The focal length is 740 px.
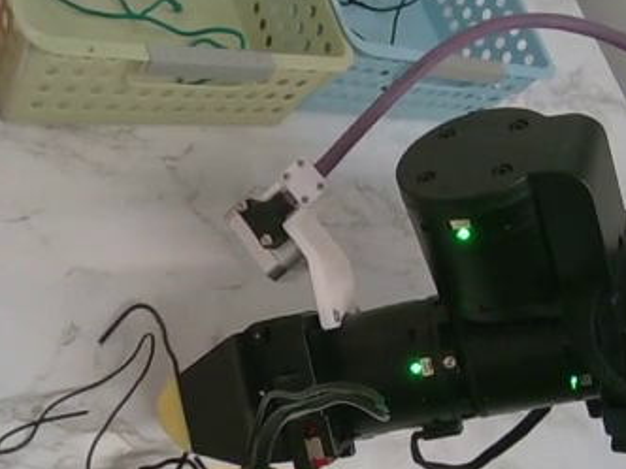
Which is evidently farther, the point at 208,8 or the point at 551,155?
the point at 208,8

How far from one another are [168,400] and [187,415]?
1.3 centimetres

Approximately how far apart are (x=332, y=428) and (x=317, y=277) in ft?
0.211

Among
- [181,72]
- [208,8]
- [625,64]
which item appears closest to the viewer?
[181,72]

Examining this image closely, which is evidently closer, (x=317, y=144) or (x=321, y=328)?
(x=321, y=328)

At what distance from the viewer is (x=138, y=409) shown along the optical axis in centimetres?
37.4

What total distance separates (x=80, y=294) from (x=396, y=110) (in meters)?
0.297

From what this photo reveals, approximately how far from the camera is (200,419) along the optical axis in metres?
0.325

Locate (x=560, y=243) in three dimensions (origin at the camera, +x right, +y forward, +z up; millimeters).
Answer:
(81, 248, -4)

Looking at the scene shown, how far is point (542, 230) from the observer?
0.813ft

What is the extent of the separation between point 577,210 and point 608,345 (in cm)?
5.3

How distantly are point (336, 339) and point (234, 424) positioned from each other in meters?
0.060

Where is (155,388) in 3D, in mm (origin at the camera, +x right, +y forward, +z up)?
(-84, 385, -83)

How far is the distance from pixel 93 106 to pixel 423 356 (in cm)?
24.7

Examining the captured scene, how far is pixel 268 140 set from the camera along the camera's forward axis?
1.693 ft

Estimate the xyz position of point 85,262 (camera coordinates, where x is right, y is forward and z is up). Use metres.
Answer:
(-0.126, 0.398, -0.016)

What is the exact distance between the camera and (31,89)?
387mm

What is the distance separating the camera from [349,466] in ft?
1.395

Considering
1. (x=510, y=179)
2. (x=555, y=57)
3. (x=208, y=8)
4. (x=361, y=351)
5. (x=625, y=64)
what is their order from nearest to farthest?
(x=510, y=179)
(x=361, y=351)
(x=208, y=8)
(x=555, y=57)
(x=625, y=64)

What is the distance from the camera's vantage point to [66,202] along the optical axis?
1.347ft

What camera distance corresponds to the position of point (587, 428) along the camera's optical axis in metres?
0.545

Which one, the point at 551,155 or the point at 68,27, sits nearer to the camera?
the point at 551,155

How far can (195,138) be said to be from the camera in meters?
0.482
